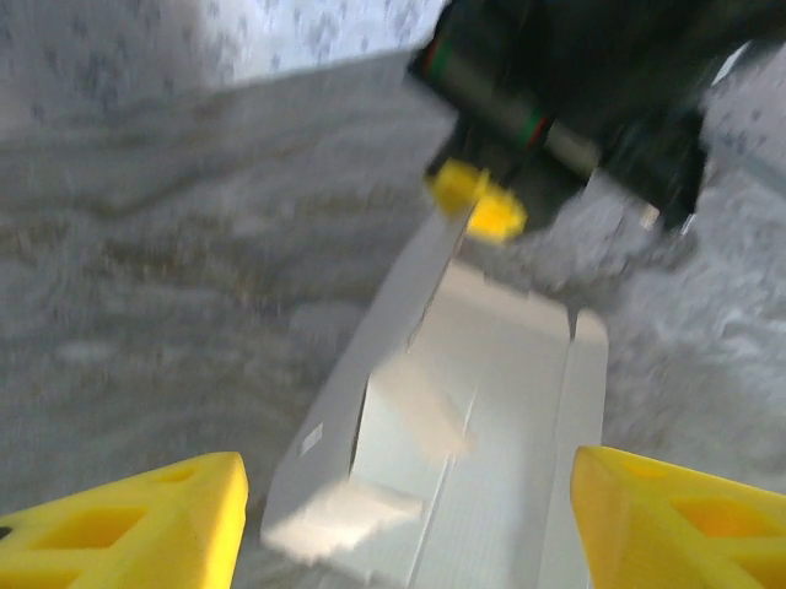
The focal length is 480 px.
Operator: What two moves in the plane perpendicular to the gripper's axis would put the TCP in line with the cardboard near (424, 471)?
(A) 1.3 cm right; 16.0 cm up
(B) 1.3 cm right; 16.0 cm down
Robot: (B)
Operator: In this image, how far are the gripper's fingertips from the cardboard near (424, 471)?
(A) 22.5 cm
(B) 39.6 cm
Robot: (A)
